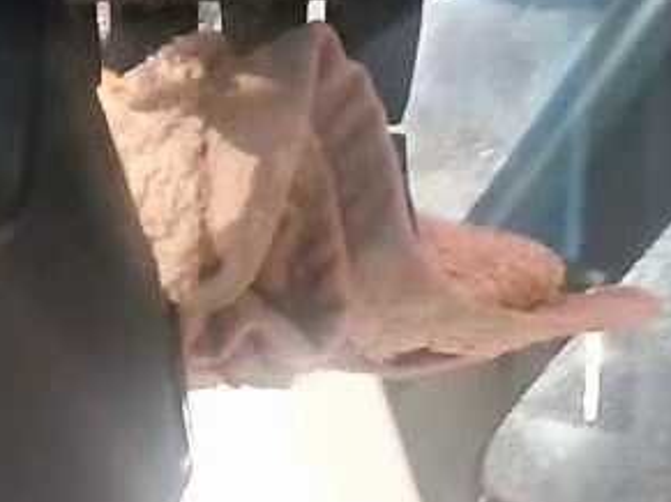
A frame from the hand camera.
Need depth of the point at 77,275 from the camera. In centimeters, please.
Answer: Approximately 5.8 centimeters.
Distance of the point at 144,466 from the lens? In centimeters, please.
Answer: Approximately 7.9 centimeters.
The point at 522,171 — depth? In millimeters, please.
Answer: Approximately 393 millimeters.
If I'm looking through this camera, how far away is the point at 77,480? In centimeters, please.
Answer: Approximately 7.5 centimeters.
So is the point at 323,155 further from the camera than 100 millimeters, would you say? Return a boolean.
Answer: False
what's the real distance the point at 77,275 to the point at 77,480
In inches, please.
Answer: Approximately 1.2 inches.
